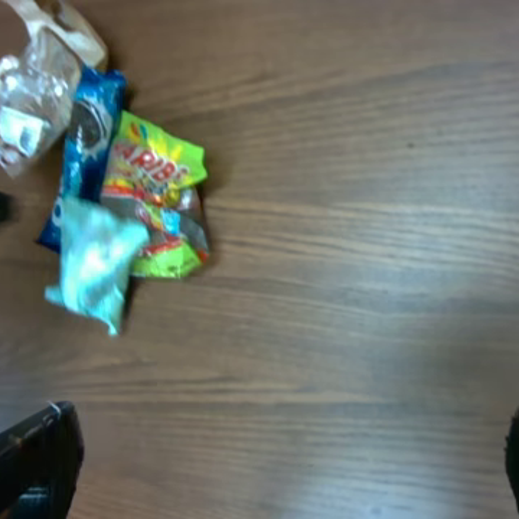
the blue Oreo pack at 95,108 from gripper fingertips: 44.1 cm.
